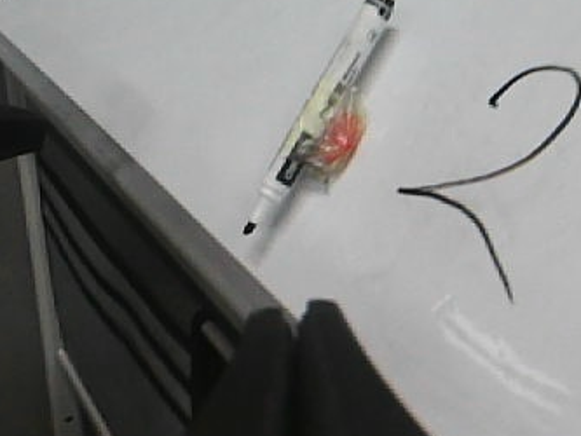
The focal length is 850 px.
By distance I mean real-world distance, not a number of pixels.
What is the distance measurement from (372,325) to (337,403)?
29.3 cm

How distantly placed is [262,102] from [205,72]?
0.07 meters

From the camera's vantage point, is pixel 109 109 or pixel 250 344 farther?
pixel 109 109

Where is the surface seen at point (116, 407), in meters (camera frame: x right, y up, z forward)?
(-0.180, -0.194, 0.909)

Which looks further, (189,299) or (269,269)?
(189,299)

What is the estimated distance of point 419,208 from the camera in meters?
0.39

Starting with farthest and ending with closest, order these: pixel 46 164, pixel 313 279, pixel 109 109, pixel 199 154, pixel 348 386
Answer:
pixel 46 164
pixel 109 109
pixel 199 154
pixel 313 279
pixel 348 386

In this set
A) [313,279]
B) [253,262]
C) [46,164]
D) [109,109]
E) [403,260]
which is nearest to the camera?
[403,260]

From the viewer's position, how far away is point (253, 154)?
48.1cm

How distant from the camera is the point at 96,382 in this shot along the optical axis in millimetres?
972

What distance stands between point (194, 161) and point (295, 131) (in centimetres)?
11.2

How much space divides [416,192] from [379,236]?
0.086ft

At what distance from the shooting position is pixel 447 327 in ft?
1.16

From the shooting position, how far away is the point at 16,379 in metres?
1.20

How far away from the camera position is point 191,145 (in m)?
0.53

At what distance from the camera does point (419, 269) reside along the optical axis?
0.37 m

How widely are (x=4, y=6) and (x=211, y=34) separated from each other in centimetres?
37.0

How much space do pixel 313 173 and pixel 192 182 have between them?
9.9 centimetres

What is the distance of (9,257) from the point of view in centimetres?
110.0

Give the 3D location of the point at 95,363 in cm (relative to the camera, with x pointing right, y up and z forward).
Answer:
(-21.0, -15.5, 94.4)

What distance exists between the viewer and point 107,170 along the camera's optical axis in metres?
0.58

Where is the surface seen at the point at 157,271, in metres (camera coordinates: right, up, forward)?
(-0.092, -0.036, 0.597)

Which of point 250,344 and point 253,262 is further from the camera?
point 253,262
